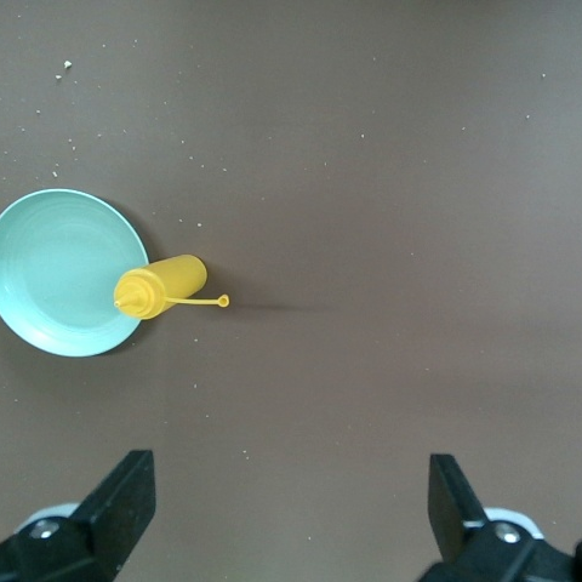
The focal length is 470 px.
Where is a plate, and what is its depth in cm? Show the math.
Location: (61, 247)
Edge pixels: (52, 352), (75, 190)
Size in pixels = sqrt((75 - 52)^2 + (352 - 190)^2) = 164 px
True size: about 19.8 cm
Distance = focal length * true size / size in pixels = 470 * 19.8 / 164 = 56.7 cm
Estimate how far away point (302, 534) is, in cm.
63.1
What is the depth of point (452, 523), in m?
0.120
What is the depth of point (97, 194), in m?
0.552
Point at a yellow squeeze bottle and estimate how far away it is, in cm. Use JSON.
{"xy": [149, 290], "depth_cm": 42.1}
